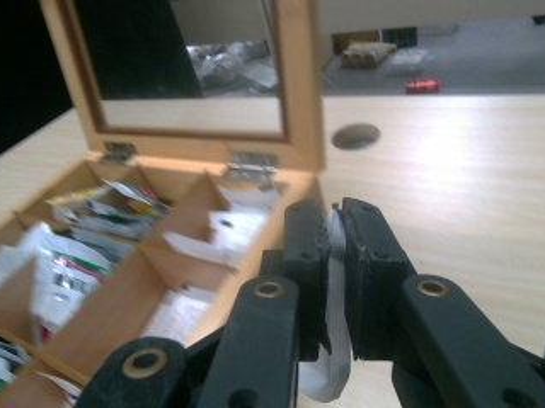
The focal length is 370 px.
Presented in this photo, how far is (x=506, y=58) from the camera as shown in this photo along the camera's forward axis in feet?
5.212

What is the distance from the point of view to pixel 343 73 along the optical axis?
1891mm

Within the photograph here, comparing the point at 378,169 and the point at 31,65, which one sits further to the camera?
the point at 31,65

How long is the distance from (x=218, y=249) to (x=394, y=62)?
6.304 feet

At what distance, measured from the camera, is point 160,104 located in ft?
0.980

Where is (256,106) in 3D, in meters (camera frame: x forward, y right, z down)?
(0.254, -0.011, -0.067)

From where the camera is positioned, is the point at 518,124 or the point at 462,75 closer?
the point at 518,124

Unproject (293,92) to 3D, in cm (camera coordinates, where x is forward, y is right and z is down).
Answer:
(21.3, 1.3, -6.4)

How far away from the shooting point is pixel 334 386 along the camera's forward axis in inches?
3.57

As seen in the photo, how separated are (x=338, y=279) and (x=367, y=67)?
1.979 meters

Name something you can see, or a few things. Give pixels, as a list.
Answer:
- thin pale sachet (334, 255)

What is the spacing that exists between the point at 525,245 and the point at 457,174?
83mm

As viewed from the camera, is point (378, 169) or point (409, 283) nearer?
point (409, 283)

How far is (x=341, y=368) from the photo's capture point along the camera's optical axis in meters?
0.088

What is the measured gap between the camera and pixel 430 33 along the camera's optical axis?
1.990 metres

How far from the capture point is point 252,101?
254 mm

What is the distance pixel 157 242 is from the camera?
223 mm

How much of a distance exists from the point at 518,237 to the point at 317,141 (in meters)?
0.151
